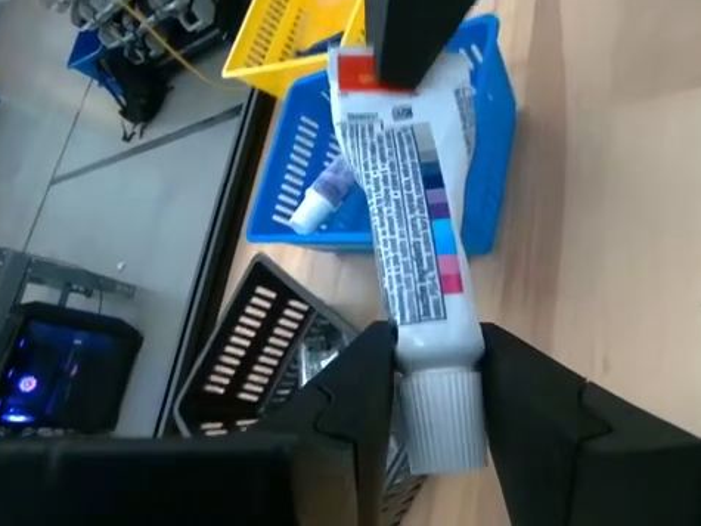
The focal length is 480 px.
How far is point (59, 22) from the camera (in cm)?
395.0
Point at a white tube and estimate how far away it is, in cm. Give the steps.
Location: (403, 129)
Opposite edges: (401, 94), (419, 473)
Size in the image = √((419 - 401)² + (473 - 94)²) = 379 px
True size ≈ 8.9 cm
Distance = focal length · true size / size in the image = 480 · 8.9 / 379 = 11.3 cm
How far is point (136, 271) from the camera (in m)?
2.506
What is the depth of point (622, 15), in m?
0.245
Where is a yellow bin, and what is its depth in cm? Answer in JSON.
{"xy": [291, 21], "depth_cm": 41.5}
